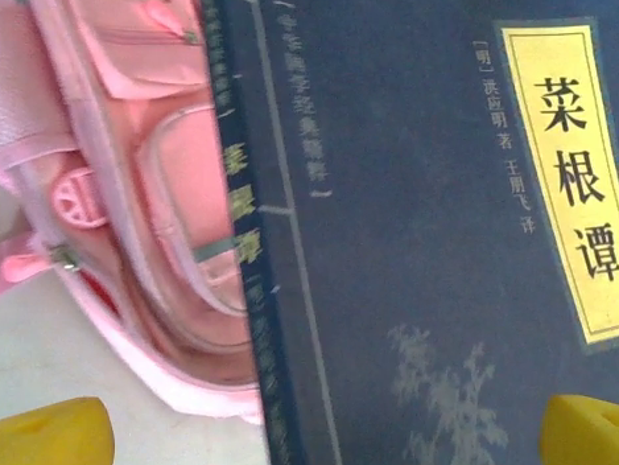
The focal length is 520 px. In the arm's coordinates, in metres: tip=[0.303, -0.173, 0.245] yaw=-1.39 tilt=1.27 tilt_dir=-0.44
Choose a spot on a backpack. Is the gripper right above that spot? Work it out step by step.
Backpack: at (118, 112)
Spot straight below the gripper: (286, 422)
Offset right in the image: about 0.070 m (measured parallel to the ground, though from here the point appears left of the landing spot)
Offset up in the image: about 0.179 m
Image right, in the arm's axes = (cos(yaw), sin(yaw)) = (cos(-1.39), sin(-1.39)) = (0.180, -0.984)
Image up, in the arm's axes = (-sin(yaw), cos(yaw)) = (0.984, 0.180)
Move = offset right * image right + offset up * image up = 0.070 * (0.180, -0.984) + 0.179 * (0.984, 0.180) = (0.189, -0.037) m
Goal = tip + move = (0.303, -0.173) + (0.189, -0.037) = (0.492, -0.210) m
Length of the move = sqrt(0.189^2 + (-0.037)^2) = 0.193 m
Lined up (within 0.02 m)? 0.193 >= 0.02, so no
